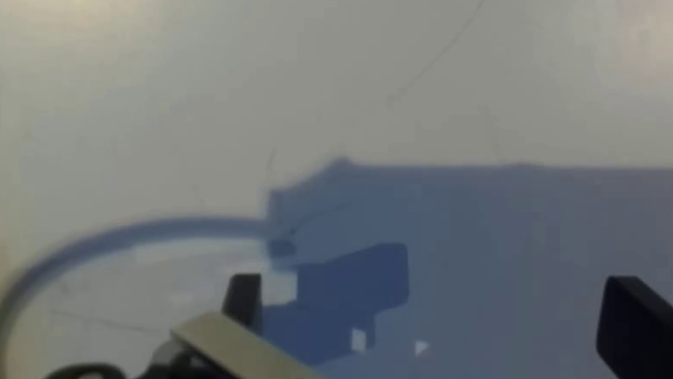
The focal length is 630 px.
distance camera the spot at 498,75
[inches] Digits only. 7.9
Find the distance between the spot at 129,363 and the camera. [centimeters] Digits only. 21.2
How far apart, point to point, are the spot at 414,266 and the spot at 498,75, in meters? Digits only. 0.067
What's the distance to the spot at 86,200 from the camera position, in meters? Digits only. 0.198
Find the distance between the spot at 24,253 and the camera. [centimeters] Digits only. 20.0
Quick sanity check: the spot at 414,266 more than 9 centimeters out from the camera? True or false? true
